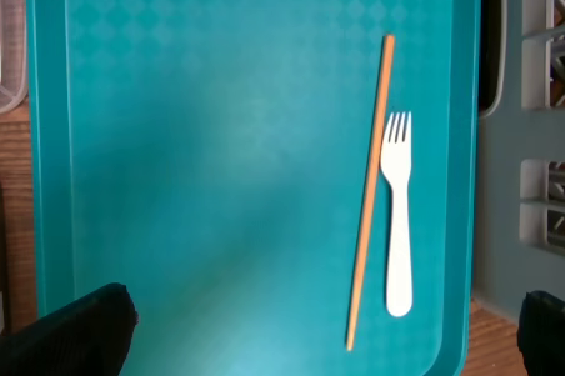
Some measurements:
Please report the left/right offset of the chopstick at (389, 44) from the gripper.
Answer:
right: 4.6 cm
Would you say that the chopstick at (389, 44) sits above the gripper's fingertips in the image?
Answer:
yes
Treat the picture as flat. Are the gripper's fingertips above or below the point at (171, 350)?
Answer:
above
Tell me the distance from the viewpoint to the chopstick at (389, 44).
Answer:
30.3 cm
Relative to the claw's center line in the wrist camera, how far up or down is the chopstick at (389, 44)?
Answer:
up: 1.8 cm
